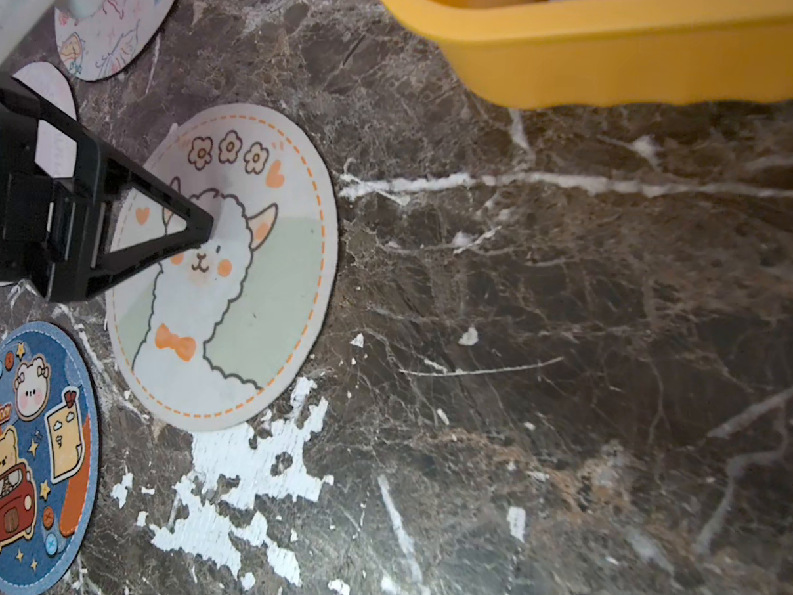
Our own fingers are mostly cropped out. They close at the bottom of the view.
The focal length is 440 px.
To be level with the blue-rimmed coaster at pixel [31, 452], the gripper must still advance 18.3 centimeters.
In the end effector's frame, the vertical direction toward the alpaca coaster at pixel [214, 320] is down.
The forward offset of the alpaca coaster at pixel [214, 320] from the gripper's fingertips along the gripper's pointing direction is 16.0 centimeters.
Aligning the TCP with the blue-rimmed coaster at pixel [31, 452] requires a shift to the left.
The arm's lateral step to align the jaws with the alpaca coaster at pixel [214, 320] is 8.8 centimeters to the left.
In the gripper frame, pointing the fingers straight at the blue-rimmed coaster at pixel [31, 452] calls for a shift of 24.5 centimeters to the left and 13.3 centimeters down.
